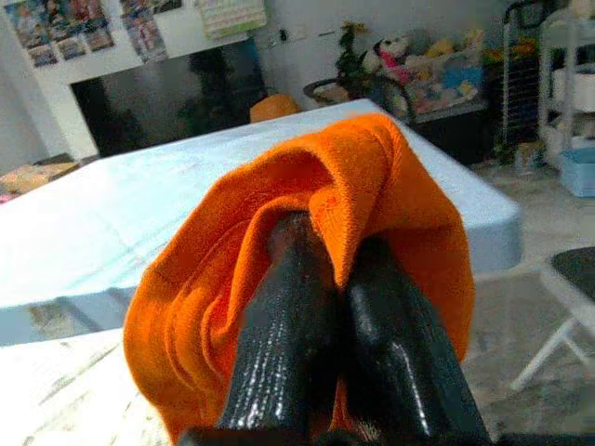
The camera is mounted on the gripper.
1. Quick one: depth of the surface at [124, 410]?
~45.2 inches
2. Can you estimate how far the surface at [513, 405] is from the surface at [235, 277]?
~40.4 inches
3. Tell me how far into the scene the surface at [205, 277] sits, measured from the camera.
~4.5 inches
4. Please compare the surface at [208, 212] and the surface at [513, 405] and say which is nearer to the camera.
the surface at [208, 212]
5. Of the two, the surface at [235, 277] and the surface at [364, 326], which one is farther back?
the surface at [235, 277]
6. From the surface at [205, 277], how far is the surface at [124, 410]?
~50.3 inches
